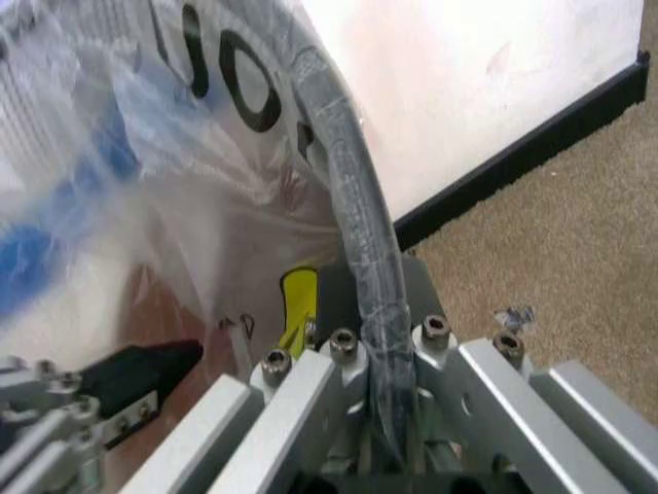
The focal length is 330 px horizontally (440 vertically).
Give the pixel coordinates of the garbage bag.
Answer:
(135, 197)

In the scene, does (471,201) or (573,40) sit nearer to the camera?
(573,40)

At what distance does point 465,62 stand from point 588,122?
215 mm

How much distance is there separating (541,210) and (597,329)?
5.63 inches

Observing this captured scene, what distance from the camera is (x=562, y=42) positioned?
0.403 meters

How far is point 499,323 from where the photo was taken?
0.417m

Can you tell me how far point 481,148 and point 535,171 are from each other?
0.093m

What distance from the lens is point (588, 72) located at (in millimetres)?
431

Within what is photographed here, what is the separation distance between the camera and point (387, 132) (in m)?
0.429

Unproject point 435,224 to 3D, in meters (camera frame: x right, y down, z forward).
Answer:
(0.170, -0.029, 0.517)

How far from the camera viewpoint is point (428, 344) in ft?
0.293

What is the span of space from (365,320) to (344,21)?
0.324 meters

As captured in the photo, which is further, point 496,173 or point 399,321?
point 496,173

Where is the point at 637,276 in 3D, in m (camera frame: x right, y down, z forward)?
(0.346, 0.022, 0.365)

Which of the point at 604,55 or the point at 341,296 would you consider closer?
the point at 341,296

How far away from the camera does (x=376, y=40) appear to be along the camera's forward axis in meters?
0.367

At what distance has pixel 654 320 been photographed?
0.340 m

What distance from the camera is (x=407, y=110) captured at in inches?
16.41
